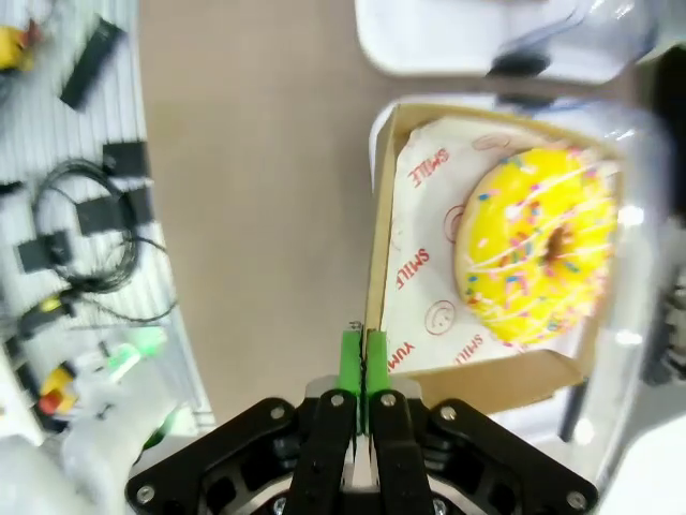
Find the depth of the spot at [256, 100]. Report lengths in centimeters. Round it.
37 cm.
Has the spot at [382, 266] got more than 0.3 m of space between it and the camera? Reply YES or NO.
NO.
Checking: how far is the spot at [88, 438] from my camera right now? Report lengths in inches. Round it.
17 in.
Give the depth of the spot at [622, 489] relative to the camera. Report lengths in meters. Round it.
0.59 m.
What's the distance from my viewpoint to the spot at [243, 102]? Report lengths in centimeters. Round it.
37 cm.
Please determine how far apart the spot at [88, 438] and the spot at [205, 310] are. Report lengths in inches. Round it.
11 in.
